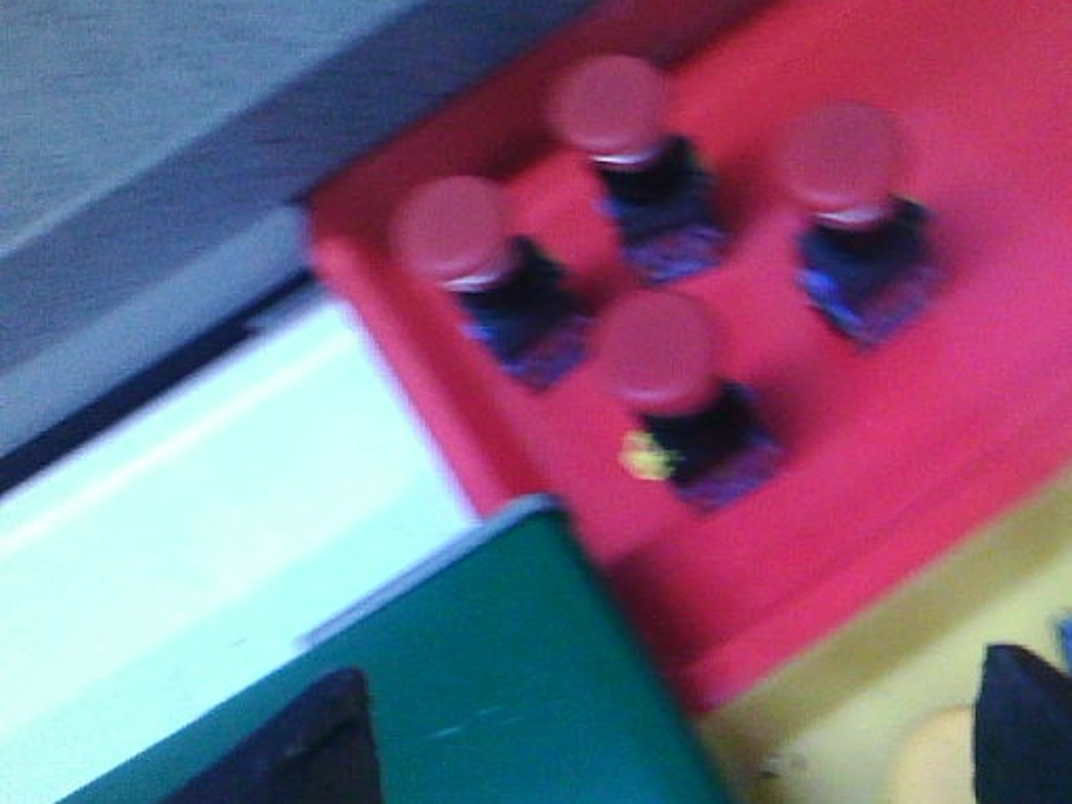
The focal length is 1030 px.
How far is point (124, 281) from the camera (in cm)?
35.6
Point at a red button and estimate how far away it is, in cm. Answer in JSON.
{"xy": [658, 342], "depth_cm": 28.1}
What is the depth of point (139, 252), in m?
0.350
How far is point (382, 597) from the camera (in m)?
0.273
